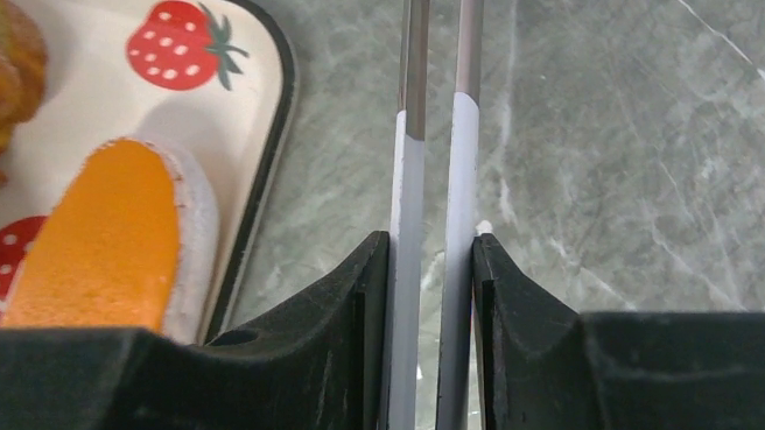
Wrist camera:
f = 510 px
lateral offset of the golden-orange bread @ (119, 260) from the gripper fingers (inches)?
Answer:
Left by 5.3 in.
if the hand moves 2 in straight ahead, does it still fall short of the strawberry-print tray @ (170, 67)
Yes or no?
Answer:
Yes.
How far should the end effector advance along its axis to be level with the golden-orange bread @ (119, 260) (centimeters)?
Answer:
2.8 cm.
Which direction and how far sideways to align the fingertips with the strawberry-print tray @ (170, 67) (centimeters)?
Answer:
Left by 14.0 cm.
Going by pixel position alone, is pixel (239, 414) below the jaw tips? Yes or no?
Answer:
Yes.
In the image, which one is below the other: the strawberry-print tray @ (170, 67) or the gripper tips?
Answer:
The gripper tips.
